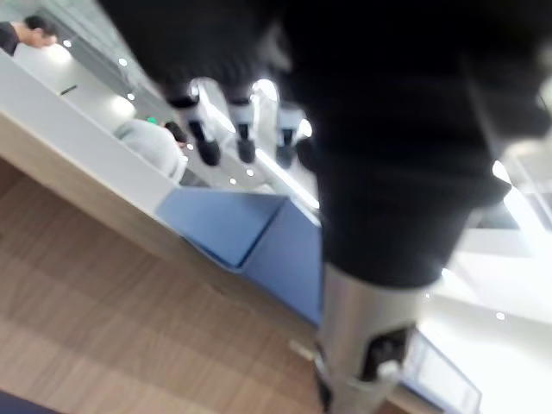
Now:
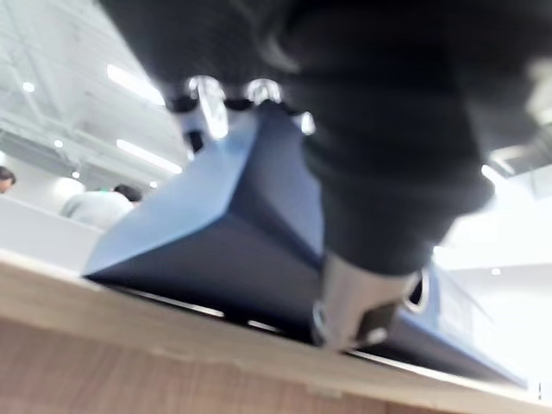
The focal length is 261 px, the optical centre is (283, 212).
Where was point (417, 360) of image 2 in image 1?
hidden
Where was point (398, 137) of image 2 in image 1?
on the gripper
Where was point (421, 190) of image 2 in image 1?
on the gripper
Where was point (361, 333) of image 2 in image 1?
on the gripper
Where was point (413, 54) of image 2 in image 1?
on the gripper
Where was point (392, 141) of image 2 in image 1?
on the gripper
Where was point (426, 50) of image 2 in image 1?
on the gripper
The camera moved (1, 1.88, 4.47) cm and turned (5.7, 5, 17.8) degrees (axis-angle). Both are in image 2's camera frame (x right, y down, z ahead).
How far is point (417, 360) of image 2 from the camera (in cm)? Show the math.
Match in image 1: hidden, so can't triangulate
Depth ~ 18.7 cm
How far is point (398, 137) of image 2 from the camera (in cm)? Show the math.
Match in image 1: it moves with the camera, so can't triangulate
Depth ~ 4.9 cm
